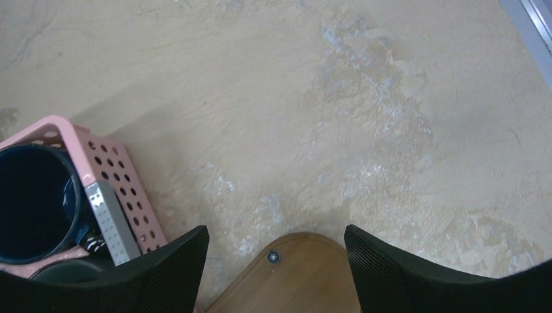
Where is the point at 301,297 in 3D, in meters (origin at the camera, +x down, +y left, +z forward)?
(0.113, -0.017, 0.232)

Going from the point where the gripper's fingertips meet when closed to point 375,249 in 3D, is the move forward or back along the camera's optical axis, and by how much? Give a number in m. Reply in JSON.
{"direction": "back", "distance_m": 0.045}

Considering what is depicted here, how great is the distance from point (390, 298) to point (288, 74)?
0.232m

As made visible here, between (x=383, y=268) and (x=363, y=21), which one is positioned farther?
(x=363, y=21)

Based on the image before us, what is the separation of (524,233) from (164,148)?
1.117ft

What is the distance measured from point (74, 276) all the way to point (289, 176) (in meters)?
0.182

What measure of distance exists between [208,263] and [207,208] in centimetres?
5.3

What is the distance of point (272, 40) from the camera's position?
0.937 feet

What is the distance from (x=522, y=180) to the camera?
243mm

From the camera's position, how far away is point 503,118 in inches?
9.85

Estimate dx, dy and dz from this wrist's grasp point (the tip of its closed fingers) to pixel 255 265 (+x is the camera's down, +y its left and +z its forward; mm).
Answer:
(54, 19, 93)

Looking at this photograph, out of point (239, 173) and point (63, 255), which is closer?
point (63, 255)

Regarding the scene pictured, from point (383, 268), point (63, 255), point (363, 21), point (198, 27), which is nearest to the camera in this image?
point (383, 268)

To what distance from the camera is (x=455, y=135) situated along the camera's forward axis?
254 mm

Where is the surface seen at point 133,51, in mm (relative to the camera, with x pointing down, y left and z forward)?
(-118, 161, 305)

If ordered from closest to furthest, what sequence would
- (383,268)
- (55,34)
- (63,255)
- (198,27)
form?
(383,268), (63,255), (198,27), (55,34)

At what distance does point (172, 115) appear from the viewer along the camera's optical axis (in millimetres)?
292

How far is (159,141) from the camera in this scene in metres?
0.291

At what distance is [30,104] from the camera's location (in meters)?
0.315

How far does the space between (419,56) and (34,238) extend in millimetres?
370

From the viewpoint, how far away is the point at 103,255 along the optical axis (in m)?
0.204

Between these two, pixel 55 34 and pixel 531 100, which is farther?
pixel 55 34

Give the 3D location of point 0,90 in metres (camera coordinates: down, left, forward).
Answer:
(-0.079, 0.322, 0.322)

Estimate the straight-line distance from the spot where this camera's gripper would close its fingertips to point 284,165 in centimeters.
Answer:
12.9

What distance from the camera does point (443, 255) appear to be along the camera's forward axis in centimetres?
24.6

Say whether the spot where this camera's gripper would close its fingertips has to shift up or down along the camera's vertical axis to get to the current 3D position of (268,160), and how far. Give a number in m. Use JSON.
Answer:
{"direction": "up", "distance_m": 0.035}

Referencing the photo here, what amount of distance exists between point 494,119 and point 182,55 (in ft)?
1.012
